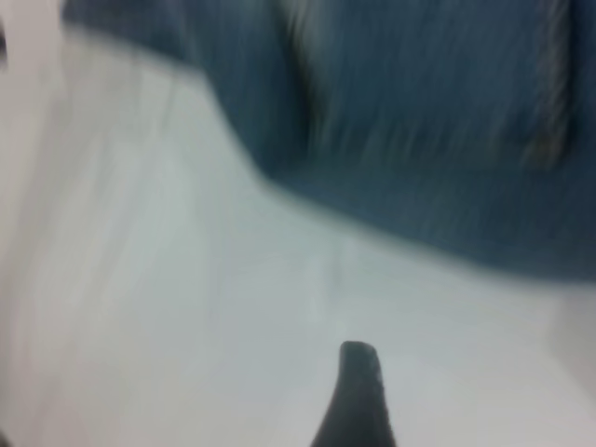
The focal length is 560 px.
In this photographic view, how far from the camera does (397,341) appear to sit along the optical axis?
0.24 meters

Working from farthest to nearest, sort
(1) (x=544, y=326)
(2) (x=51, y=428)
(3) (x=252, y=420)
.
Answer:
(2) (x=51, y=428) > (3) (x=252, y=420) > (1) (x=544, y=326)

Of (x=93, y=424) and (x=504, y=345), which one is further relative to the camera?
(x=93, y=424)

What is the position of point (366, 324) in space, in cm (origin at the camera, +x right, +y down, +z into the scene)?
(3.2, 4.2, 24.6)

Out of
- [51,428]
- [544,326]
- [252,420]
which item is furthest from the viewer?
[51,428]

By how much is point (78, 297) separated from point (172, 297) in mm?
106

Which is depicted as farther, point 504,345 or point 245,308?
point 245,308

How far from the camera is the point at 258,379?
28.0 cm

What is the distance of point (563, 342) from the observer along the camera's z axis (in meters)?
0.20

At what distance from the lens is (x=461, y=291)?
21.9 cm

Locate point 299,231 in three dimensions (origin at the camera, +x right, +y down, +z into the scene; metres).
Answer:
(0.003, 0.002, 0.273)

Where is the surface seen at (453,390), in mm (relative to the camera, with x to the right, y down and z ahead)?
(61, 62, 216)

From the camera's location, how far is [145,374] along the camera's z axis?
1.118 ft

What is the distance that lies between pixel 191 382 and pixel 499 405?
0.558 ft

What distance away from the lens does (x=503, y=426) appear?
20.2 centimetres

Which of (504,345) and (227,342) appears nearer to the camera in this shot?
(504,345)

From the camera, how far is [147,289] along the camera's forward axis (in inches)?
13.53

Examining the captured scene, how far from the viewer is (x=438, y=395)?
0.22 meters

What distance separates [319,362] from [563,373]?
102 mm

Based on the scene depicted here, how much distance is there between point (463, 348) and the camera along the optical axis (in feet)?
0.71

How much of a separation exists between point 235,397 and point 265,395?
0.071ft

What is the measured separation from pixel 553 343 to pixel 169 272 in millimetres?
210
